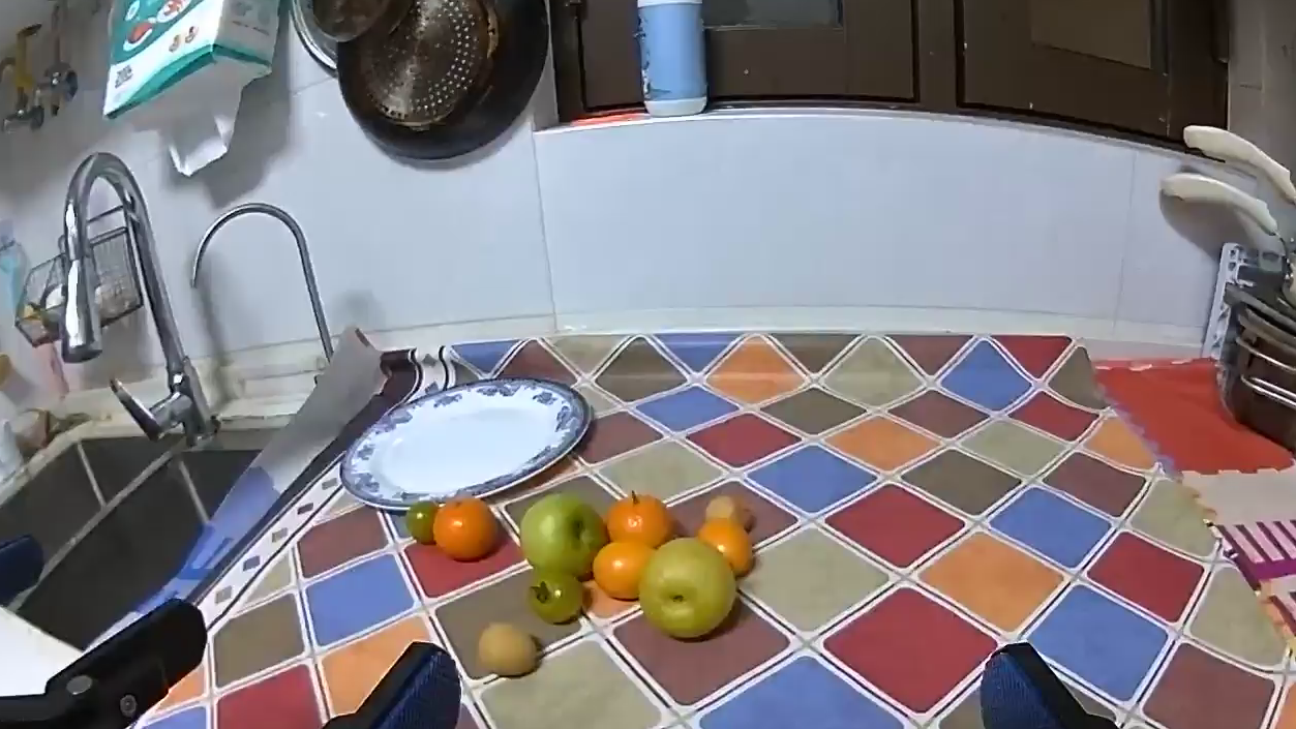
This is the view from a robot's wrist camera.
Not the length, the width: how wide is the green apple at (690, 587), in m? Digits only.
0.047
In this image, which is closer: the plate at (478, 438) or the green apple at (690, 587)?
green apple
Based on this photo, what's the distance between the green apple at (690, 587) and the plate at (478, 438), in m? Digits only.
0.301
